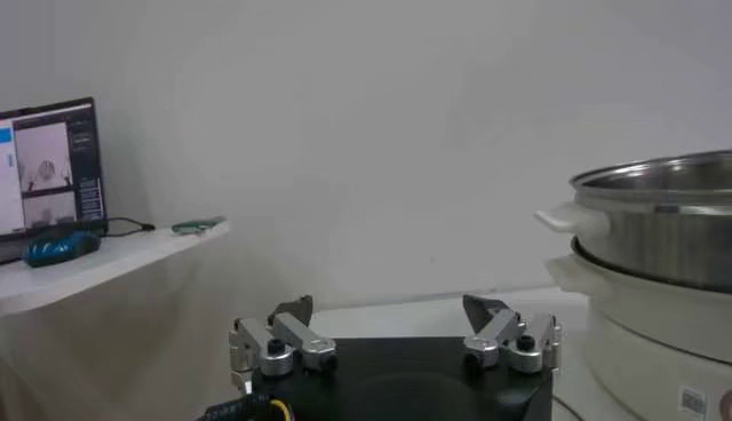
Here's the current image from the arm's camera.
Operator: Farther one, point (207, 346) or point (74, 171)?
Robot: point (207, 346)
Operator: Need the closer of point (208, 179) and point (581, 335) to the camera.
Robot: point (581, 335)
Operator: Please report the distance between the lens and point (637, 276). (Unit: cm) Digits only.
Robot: 31.1
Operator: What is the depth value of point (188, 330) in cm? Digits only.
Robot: 78.8
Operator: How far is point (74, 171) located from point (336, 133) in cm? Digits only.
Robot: 48.0
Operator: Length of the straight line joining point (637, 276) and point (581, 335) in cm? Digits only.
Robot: 22.8
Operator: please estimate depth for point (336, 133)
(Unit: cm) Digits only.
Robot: 68.9
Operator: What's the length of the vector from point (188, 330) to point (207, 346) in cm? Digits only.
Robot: 5.3
